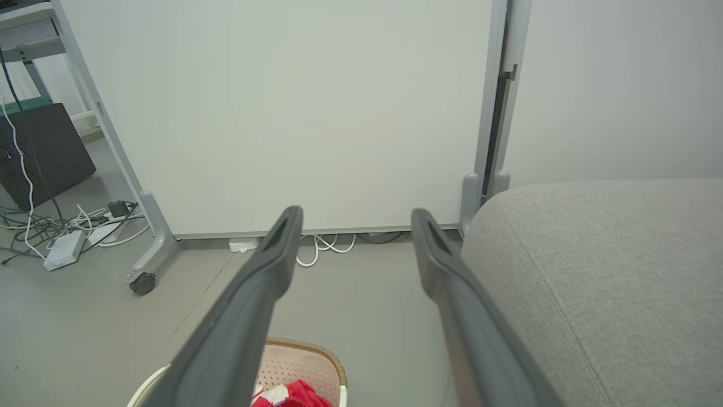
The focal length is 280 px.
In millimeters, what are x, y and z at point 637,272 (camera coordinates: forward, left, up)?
(250, -265, -67)

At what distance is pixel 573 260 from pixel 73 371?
0.99 meters

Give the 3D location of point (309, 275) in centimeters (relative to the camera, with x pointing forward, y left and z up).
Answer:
(79.5, 14.3, -21.1)

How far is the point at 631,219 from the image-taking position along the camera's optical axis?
1.025ft

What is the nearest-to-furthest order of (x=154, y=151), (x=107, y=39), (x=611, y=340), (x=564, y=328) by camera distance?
(x=611, y=340)
(x=564, y=328)
(x=107, y=39)
(x=154, y=151)

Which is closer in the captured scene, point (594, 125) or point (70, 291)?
point (594, 125)

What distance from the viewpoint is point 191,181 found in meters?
0.80

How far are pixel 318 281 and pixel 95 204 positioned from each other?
4.651ft

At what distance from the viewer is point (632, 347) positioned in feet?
0.66

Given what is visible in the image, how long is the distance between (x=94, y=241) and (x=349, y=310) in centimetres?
107.0

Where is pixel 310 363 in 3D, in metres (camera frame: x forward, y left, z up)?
(0.450, 0.081, -0.266)

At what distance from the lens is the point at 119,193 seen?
148.3 centimetres

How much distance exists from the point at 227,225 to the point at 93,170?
67.10 inches

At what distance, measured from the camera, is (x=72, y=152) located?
1659mm

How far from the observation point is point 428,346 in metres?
0.58

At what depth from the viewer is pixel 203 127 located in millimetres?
709

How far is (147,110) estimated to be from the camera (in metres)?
0.70

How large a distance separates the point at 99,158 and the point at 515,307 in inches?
112.12

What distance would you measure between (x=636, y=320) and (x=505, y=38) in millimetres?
585

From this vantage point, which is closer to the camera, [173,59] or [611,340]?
[611,340]

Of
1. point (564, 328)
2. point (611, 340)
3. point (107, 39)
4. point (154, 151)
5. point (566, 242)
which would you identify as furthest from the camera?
point (154, 151)

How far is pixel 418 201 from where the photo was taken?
2.558ft

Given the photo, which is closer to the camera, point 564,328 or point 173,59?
point 564,328
